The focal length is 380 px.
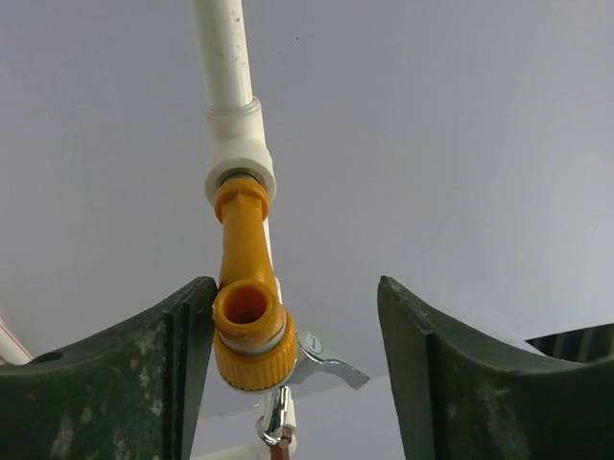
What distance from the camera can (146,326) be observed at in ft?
0.295

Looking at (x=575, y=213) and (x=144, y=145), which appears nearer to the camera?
(x=144, y=145)

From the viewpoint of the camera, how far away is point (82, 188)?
0.528 metres

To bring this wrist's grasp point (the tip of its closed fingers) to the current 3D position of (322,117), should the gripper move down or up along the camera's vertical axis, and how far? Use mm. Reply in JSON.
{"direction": "up", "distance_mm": 190}

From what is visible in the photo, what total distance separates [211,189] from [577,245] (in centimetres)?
78.5

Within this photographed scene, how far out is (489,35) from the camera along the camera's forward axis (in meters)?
0.558

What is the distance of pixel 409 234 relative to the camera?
652 millimetres

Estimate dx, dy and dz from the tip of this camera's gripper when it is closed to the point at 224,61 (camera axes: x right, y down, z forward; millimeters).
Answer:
(-36, -104, 35)

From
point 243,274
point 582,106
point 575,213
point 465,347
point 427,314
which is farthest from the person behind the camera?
point 575,213

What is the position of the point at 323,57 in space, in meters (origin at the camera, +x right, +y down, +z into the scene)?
(0.019, -0.247, 0.529)

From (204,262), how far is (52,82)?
0.317 m

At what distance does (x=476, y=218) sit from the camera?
0.665 meters

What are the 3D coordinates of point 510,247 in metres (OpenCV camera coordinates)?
(0.376, 0.028, 0.700)

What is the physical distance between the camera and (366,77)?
0.548m

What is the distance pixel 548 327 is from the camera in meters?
0.794

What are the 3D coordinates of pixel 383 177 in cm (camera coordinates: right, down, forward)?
(11.8, -8.9, 60.7)

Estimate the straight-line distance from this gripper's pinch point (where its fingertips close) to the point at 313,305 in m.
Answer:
0.526

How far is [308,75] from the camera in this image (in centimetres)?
53.2

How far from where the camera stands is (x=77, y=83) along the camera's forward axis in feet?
1.594

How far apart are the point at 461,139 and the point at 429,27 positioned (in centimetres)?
17.8

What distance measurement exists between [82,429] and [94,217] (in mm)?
558

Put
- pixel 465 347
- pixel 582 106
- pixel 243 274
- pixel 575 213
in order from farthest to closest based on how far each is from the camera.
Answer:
pixel 575 213 → pixel 582 106 → pixel 243 274 → pixel 465 347

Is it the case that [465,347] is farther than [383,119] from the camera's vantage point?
No

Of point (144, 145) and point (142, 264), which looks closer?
point (144, 145)

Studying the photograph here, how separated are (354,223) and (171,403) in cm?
54.2

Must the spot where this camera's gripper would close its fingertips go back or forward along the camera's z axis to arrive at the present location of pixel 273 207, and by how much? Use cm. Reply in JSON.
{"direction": "forward", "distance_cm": 44.2}

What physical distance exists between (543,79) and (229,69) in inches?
23.81
